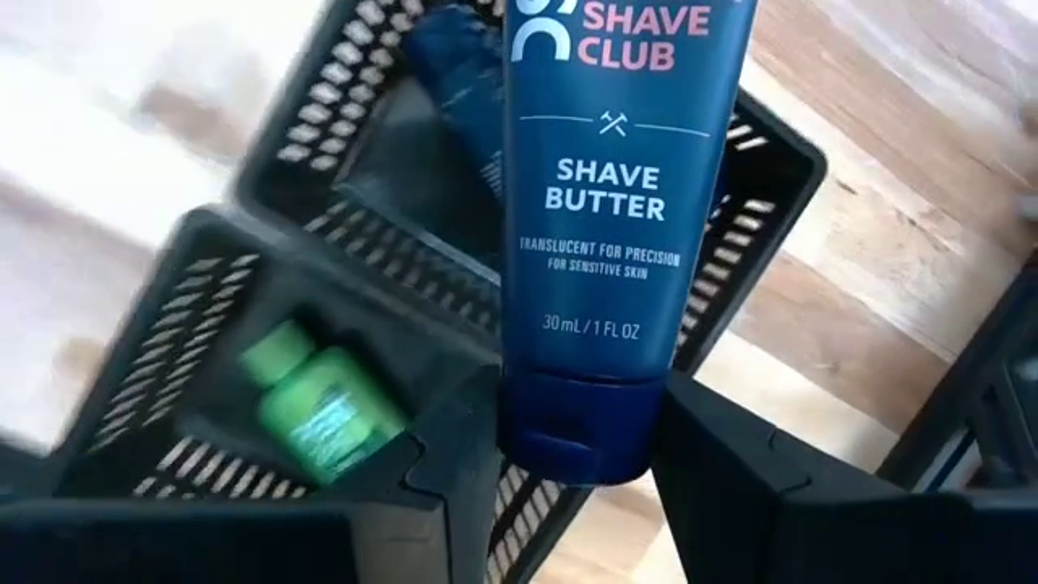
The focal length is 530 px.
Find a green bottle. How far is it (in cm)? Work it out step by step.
Pixel: (325, 404)
Edges: (275, 435), (357, 361)
Span in pixels = sqrt((357 - 275)^2 + (435 - 361)^2) = 110 px
Physical span ≈ 4.0 cm
Distance from the camera = focal length * physical span / span in pixels = 530 * 4.0 / 110 = 19.3 cm
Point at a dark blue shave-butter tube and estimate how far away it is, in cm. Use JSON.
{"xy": [587, 177], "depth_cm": 7.3}
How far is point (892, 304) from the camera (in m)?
0.248
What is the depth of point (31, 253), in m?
0.194
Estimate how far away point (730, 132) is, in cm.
17.2
